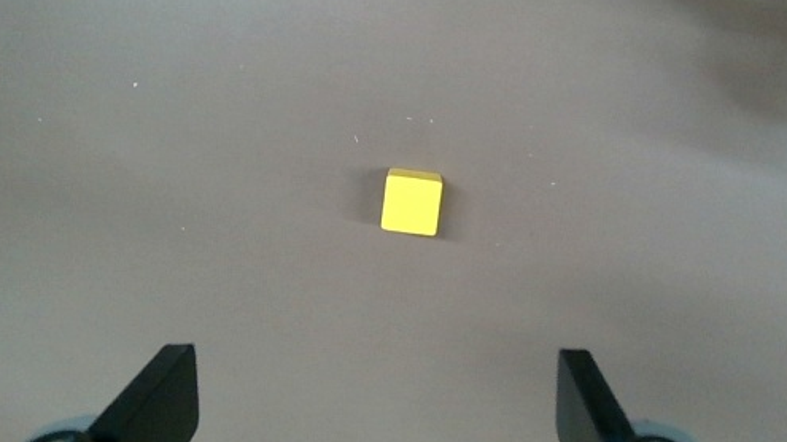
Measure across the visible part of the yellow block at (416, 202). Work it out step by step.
Physical size ≈ 4.7 cm
Opposite edges: (385, 198), (439, 205)
Size in pixels = √((439 − 385)² + (205 − 198)²) = 54 px
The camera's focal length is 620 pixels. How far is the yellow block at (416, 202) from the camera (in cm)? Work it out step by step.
Distance = focal length × physical size ÷ size in pixels = 620 × 4.7 ÷ 54 = 54.0 cm
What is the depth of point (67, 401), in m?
0.626
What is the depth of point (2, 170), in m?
0.605
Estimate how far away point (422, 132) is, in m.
0.589
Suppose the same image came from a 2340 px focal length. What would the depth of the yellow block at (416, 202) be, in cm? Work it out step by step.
Distance = focal length × physical size ÷ size in pixels = 2340 × 4.7 ÷ 54 = 203.7 cm
